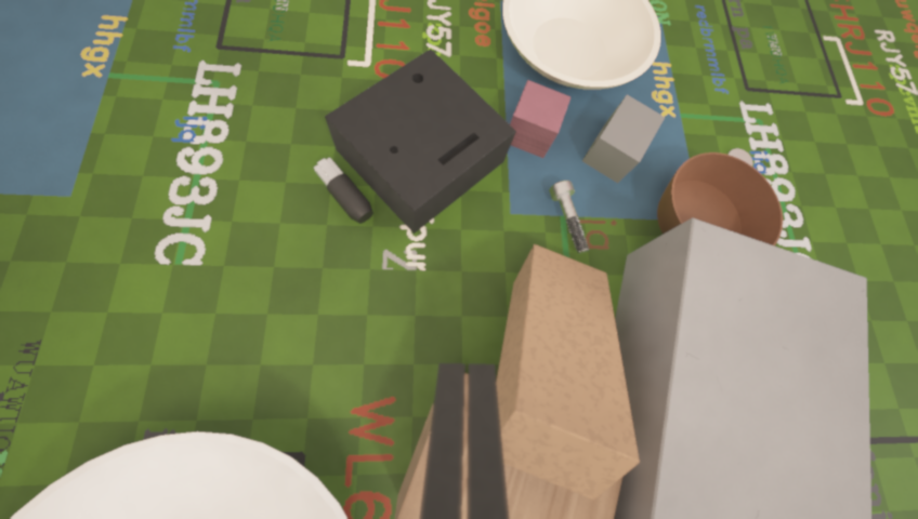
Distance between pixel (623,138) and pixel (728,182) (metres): 0.09
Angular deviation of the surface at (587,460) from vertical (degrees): 37
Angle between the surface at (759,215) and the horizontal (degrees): 74
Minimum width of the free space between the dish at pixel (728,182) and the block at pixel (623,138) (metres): 0.02
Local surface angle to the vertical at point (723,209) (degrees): 90
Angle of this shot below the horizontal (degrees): 72
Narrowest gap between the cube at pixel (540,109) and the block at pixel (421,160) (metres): 0.01
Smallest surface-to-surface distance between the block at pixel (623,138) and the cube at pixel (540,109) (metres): 0.03
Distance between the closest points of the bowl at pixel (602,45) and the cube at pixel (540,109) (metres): 0.01
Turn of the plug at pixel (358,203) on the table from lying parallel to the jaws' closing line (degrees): 49
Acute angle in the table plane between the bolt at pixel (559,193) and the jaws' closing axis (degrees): 74
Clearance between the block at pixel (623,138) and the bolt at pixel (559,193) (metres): 0.03
